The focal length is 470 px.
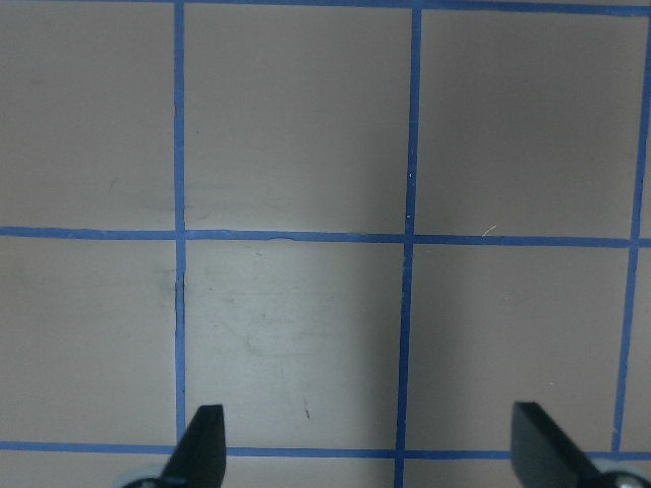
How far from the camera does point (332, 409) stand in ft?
1.684

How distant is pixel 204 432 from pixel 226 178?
15.28 inches

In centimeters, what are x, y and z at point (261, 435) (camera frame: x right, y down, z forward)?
(-7.5, 21.1, 51.5)

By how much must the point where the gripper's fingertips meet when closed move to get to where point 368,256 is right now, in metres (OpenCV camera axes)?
(0.029, -0.044, 0.337)

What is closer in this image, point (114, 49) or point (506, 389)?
point (114, 49)

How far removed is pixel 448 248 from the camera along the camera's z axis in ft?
1.633

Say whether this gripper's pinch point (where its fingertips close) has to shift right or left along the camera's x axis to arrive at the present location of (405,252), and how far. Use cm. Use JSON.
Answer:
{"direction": "right", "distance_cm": 6.8}

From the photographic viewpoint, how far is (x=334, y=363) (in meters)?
0.508

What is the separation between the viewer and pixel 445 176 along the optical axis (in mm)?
491

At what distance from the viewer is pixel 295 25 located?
0.475m

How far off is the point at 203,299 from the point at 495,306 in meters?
0.312

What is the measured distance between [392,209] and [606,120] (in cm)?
24.1

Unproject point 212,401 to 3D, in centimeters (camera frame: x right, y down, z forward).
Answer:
(-12.8, 17.2, 51.1)

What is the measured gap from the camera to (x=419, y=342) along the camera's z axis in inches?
19.96

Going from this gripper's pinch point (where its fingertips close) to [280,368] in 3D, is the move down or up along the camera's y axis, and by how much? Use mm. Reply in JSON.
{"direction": "down", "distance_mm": 77}

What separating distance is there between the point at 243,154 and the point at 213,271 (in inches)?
5.04

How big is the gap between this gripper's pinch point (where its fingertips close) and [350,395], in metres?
0.368

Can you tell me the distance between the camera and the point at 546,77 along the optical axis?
0.482m

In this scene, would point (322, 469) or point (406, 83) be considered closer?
point (406, 83)

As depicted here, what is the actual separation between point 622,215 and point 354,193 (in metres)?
0.284

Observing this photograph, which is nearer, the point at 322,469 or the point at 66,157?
the point at 66,157

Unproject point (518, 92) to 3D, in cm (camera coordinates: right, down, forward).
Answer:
(19.3, -15.6, 48.3)

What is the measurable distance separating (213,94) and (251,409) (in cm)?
33.7

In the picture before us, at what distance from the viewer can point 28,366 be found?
505 mm

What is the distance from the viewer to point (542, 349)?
509 mm
